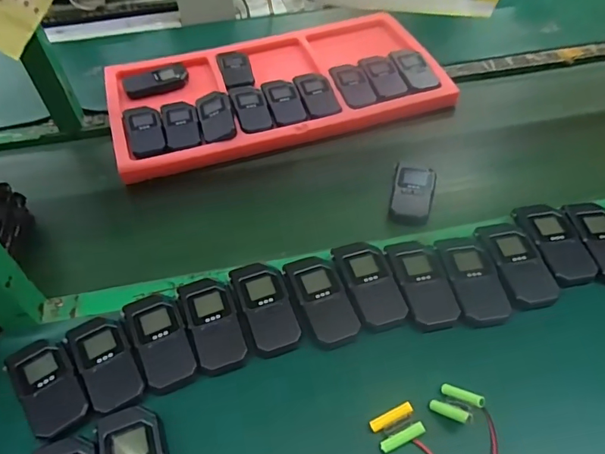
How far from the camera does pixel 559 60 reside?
0.884 m

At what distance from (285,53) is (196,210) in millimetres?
350

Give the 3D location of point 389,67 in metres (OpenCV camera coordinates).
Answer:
(0.154, -0.281, 0.824)

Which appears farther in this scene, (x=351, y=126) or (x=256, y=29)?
(x=256, y=29)

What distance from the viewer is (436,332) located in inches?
19.71

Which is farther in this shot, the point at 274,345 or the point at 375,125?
the point at 375,125

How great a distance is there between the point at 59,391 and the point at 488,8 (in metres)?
0.546

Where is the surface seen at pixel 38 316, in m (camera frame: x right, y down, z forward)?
(-0.306, 0.104, 0.526)

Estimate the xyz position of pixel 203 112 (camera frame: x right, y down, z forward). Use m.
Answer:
(-0.164, -0.188, 0.762)

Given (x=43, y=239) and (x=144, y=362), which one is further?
(x=43, y=239)

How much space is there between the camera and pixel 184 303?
52.2 centimetres

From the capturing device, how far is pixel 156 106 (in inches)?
31.19

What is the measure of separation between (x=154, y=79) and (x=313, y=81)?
282 millimetres

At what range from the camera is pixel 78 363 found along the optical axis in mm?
477

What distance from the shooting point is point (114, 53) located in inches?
42.44

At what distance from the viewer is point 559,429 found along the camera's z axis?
1.424ft

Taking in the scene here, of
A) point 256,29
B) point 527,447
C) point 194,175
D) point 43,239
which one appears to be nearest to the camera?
point 527,447

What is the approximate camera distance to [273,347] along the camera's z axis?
0.489 m

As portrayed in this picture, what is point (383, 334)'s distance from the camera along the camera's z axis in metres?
0.499

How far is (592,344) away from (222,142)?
22.15 inches

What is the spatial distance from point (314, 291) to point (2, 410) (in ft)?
1.134

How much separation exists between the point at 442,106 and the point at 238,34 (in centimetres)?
53.2

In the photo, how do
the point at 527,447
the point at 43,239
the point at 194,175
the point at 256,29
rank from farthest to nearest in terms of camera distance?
1. the point at 256,29
2. the point at 194,175
3. the point at 43,239
4. the point at 527,447
